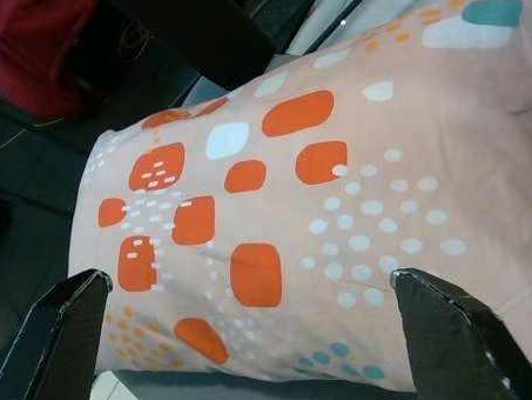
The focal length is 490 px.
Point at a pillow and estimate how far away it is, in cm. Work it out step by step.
Location: (250, 218)
Opposite edges: (330, 47), (330, 378)
Size in the image = 378 - 47 = 331 px
Physical size ≈ 36.0 cm
Distance from the camera = focal length * physical size / size in the image = 490 * 36.0 / 331 = 53.3 cm
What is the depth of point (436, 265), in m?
0.377
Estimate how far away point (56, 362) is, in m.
0.079
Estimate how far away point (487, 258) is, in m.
0.362
